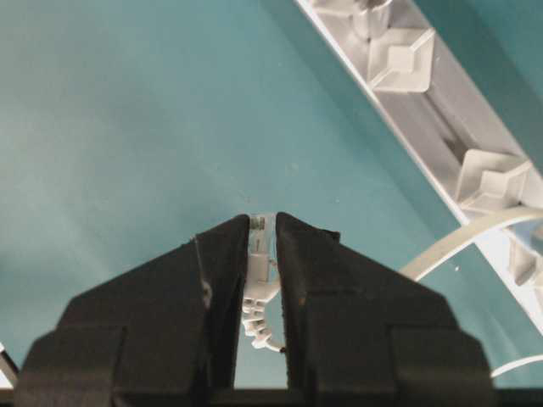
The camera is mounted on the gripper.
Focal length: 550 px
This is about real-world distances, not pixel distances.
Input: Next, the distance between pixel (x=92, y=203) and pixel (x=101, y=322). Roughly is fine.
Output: Just about 7 in.
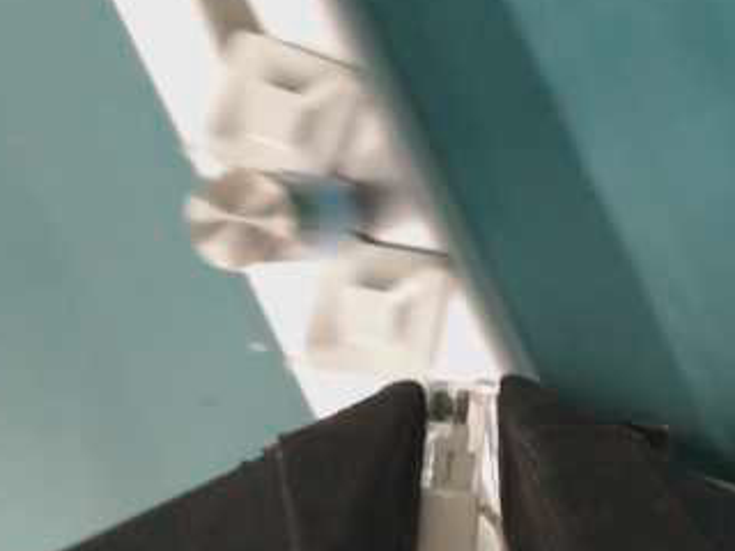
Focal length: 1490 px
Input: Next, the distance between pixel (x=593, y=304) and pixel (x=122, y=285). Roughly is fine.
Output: Just about 3 in.
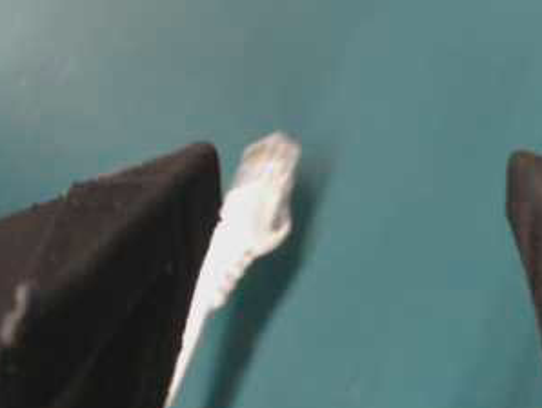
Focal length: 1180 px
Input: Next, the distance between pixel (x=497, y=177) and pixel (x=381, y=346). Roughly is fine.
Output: Just about 2 in.
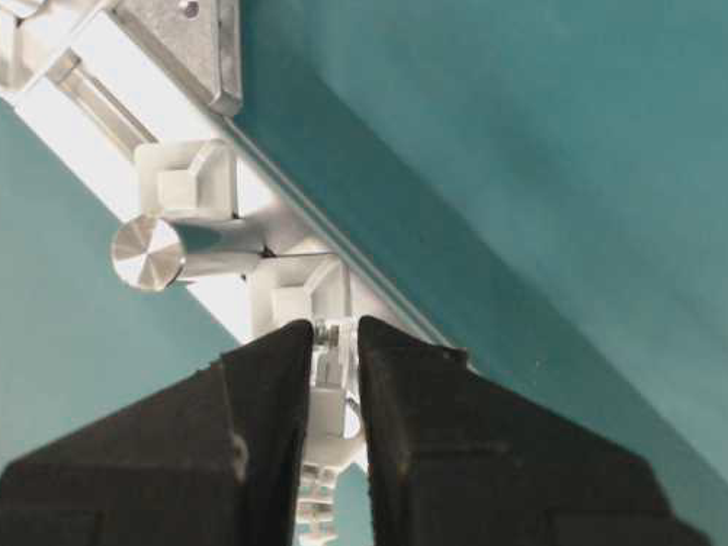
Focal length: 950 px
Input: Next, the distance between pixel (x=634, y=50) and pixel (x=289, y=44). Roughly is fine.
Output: Just about 3 in.
